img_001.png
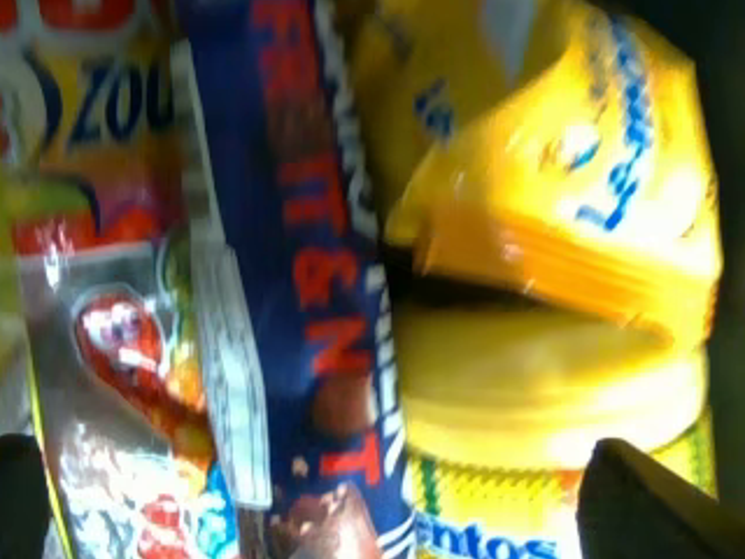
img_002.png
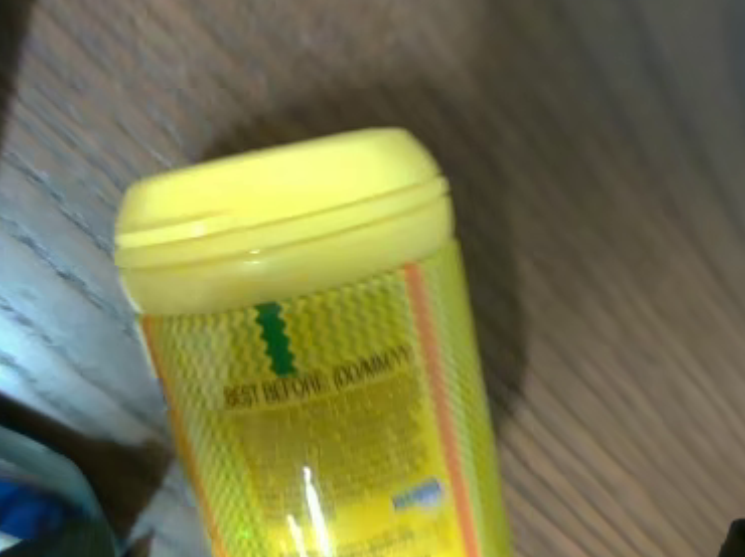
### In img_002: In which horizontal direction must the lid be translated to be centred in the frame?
Right

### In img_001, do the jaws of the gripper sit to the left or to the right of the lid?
Left

